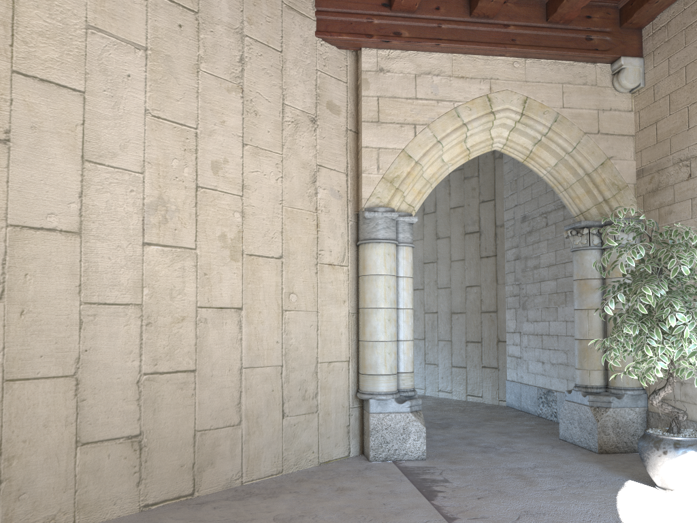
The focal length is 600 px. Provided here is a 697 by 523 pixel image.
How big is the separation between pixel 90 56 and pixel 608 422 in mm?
4056

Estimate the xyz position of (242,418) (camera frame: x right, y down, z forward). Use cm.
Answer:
(-62, 76, 356)

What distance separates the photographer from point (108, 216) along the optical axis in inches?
117

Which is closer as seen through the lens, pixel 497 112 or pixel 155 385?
pixel 155 385

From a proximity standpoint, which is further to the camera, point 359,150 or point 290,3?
point 359,150

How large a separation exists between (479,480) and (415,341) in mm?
4643

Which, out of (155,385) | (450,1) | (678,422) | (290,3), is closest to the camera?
(155,385)

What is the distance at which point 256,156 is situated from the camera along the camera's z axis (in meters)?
3.72

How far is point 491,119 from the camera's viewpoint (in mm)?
4472

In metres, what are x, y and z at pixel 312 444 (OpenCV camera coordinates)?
(-0.24, 1.03, 4.00)

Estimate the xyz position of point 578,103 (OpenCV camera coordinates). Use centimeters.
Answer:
(174, -141, 458)

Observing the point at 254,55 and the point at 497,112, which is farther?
the point at 497,112

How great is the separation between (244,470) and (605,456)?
8.38 feet

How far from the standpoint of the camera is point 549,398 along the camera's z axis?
5924 millimetres

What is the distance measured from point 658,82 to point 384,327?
2660mm

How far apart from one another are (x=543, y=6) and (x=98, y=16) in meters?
3.14

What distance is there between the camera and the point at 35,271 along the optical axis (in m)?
2.69

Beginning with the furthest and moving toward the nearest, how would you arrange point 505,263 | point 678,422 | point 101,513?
point 505,263 → point 678,422 → point 101,513

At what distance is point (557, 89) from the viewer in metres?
4.56

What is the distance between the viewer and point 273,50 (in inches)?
152

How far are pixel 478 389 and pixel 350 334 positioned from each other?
3.50 meters

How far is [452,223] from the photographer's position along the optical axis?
7.77m

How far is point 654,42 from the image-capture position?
14.5 feet
